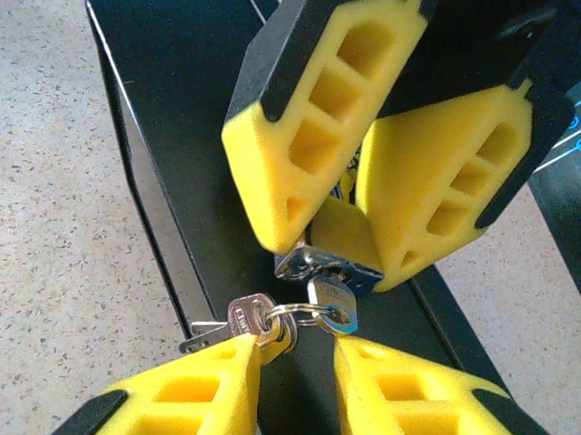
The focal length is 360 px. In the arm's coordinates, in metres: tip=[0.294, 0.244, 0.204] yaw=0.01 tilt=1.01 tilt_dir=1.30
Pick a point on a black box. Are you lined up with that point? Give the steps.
Black box: at (172, 109)
Spot straight below the gripper: (296, 353)
Error right in the picture ≈ -0.042 m
Error up in the picture ≈ 0.088 m
Picture right, in the arm's axes = (cos(yaw), sin(yaw)) = (cos(0.01), sin(0.01)) = (1.000, 0.010)
Picture up, in the arm's axes = (-sin(yaw), cos(yaw)) = (-0.010, 1.000)
Move = error right × picture right + error up × picture up = -0.042 × (1.000, 0.010) + 0.088 × (-0.010, 1.000) = (-0.043, 0.088) m
Goal = tip + move = (0.294, 0.244) + (-0.043, 0.088) = (0.251, 0.332) m
Distance to move = √((-0.043)² + 0.088²) = 0.098 m
Lined up (within 0.02 m)? 0.098 ≥ 0.02, so no
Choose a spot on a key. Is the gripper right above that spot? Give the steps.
Key: at (330, 297)
Spot straight below the gripper: (296, 353)
Error right in the picture ≈ 0.006 m
Error up in the picture ≈ 0.013 m
Picture right, in the arm's axes = (cos(yaw), sin(yaw)) = (cos(0.01), sin(0.01)) = (1.000, 0.010)
Picture up, in the arm's axes = (-sin(yaw), cos(yaw)) = (-0.010, 1.000)
Move = error right × picture right + error up × picture up = 0.006 × (1.000, 0.010) + 0.013 × (-0.010, 1.000) = (0.006, 0.013) m
Goal = tip + move = (0.294, 0.244) + (0.006, 0.013) = (0.300, 0.257) m
Distance to move = √(0.006² + 0.013²) = 0.014 m
Lined up (within 0.02 m)? 0.014 < 0.02, so yes
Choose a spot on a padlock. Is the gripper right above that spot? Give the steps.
Padlock: at (327, 265)
Spot straight below the gripper: (296, 353)
Error right in the picture ≈ 0.003 m
Error up in the picture ≈ 0.020 m
Picture right, in the arm's axes = (cos(yaw), sin(yaw)) = (cos(0.01), sin(0.01)) = (1.000, 0.010)
Picture up, in the arm's axes = (-sin(yaw), cos(yaw)) = (-0.010, 1.000)
Move = error right × picture right + error up × picture up = 0.003 × (1.000, 0.010) + 0.020 × (-0.010, 1.000) = (0.003, 0.020) m
Goal = tip + move = (0.294, 0.244) + (0.003, 0.020) = (0.297, 0.264) m
Distance to move = √(0.003² + 0.020²) = 0.02022 m
Lined up (within 0.02 m)? 0.02022 ≥ 0.02, so no
